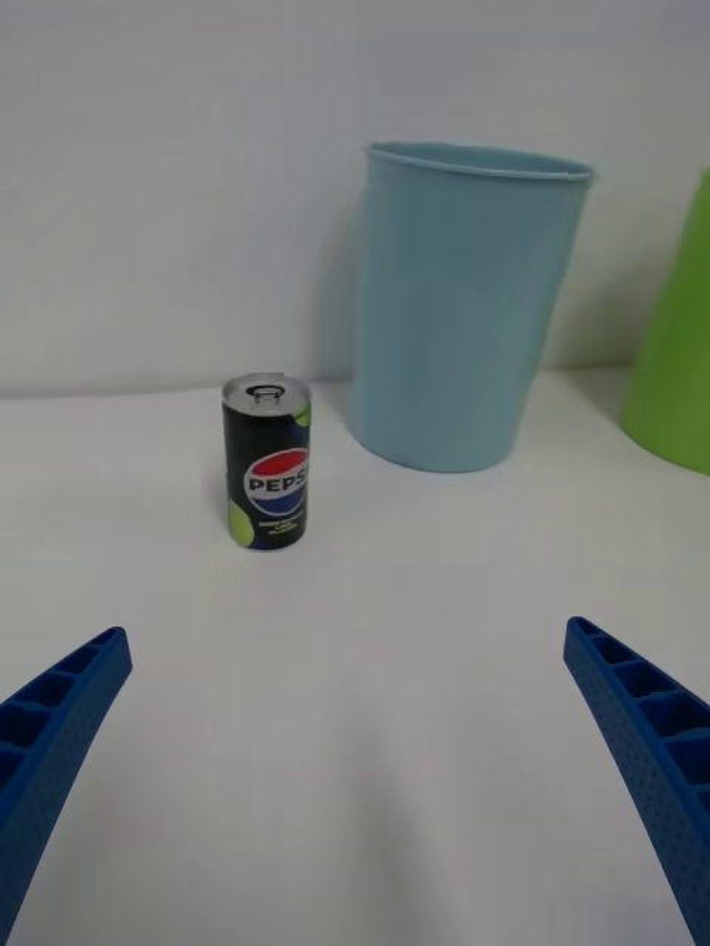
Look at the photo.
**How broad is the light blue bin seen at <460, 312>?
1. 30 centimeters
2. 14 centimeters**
2.

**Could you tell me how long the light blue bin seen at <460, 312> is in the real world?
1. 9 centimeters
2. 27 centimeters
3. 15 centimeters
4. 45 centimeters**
2.

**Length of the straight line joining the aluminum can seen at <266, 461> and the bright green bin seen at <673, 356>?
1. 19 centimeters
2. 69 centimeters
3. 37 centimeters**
3.

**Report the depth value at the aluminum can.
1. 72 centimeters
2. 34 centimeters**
2.

